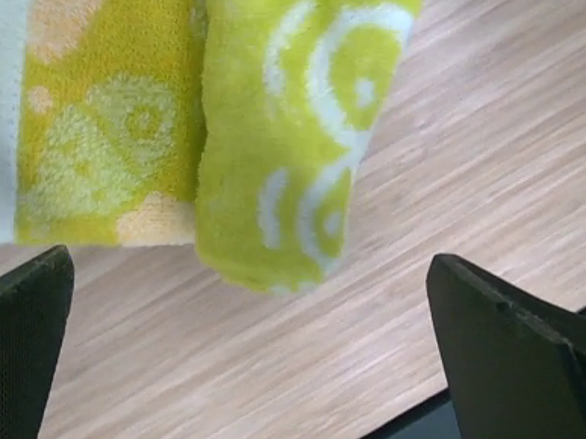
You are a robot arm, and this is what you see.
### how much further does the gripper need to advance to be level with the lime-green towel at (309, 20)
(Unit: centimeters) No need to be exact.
~4 cm

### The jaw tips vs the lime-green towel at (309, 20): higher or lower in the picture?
lower

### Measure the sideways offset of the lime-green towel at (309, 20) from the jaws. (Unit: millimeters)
right: 13 mm

